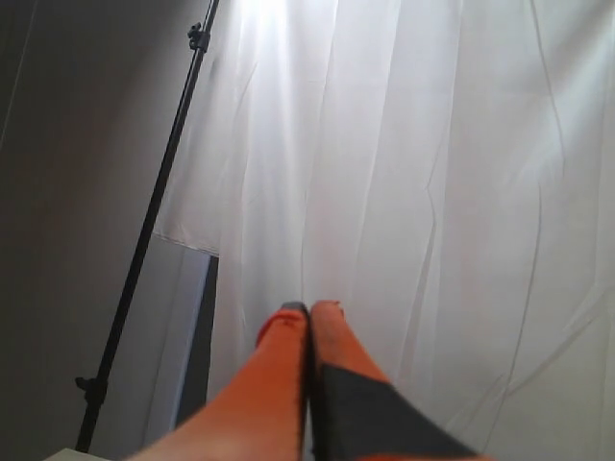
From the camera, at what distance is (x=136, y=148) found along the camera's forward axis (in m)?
1.163

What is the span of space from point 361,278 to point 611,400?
0.425 metres

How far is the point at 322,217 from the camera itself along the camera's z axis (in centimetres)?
85.0

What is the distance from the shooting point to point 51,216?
1.222 meters

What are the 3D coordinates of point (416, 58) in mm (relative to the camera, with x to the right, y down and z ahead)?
(195, -266, 838)

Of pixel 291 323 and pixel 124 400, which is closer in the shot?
pixel 291 323

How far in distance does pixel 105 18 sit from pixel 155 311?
75.4cm

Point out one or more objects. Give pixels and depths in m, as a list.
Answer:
- dark stand pole [159,191]: 0.866 m

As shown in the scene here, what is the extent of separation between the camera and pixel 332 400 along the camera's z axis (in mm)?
74

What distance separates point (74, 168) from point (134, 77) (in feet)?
0.913

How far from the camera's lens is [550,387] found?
29.93 inches

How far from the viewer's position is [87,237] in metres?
1.185

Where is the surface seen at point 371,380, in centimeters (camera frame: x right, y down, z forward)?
(1.1, 2.9, 8.1)

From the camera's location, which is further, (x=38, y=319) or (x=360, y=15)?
(x=38, y=319)

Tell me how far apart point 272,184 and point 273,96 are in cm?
17.2

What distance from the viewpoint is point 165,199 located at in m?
0.959

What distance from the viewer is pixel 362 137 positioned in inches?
33.57

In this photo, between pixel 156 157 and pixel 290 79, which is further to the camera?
pixel 156 157
